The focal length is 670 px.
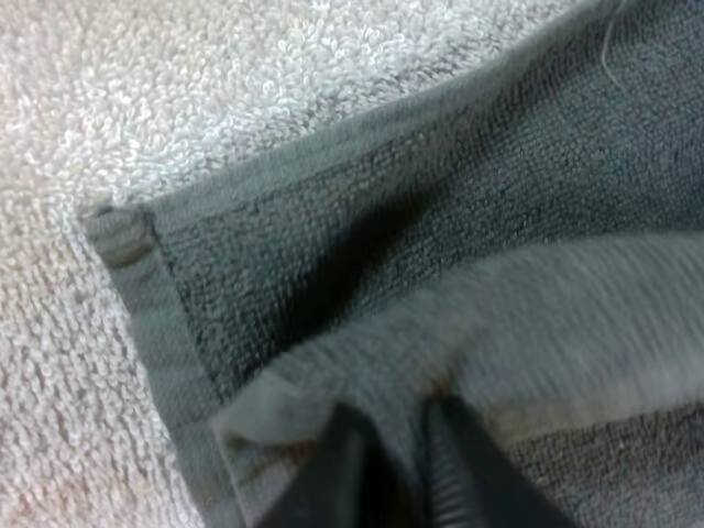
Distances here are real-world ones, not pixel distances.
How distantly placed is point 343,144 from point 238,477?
0.195ft

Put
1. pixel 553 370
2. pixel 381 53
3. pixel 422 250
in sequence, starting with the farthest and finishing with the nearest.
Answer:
pixel 381 53 > pixel 422 250 > pixel 553 370

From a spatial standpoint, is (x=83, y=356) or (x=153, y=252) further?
(x=83, y=356)

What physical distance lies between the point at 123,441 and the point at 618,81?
126 millimetres

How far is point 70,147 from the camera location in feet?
0.43

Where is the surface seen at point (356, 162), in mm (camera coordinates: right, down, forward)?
(-1, -20, 117)

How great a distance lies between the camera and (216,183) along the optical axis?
0.11 meters

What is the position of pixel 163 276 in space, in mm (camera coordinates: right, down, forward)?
(-33, 0, 109)

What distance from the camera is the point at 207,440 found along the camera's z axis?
0.11 meters

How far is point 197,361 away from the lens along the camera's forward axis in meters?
0.11

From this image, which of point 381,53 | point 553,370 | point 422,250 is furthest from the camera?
point 381,53

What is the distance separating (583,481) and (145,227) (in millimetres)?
91

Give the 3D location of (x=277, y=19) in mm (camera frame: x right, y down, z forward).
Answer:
(-18, -54, 143)

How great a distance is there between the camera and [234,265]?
11.2 cm

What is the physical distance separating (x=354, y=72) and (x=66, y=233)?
0.07 m

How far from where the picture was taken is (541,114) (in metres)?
0.13

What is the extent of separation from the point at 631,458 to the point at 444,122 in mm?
72

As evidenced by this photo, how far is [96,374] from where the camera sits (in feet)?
0.45

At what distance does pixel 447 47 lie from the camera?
15.7 cm

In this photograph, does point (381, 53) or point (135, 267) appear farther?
point (381, 53)

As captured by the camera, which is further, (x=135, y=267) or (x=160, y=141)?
(x=160, y=141)

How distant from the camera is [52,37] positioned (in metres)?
0.13

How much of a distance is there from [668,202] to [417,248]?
0.184ft
